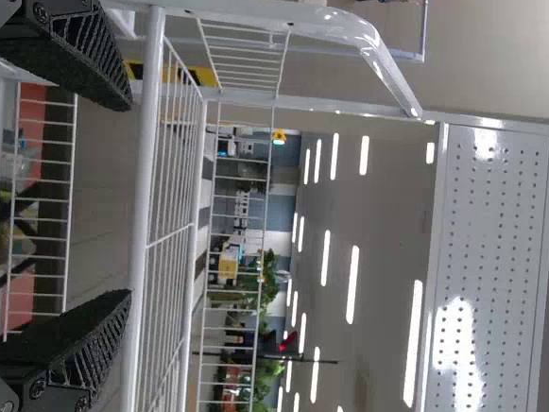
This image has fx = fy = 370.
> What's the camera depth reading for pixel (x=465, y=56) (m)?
~1.54 metres
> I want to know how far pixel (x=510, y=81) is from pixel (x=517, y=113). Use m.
~0.14 metres
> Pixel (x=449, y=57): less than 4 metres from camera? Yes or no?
yes
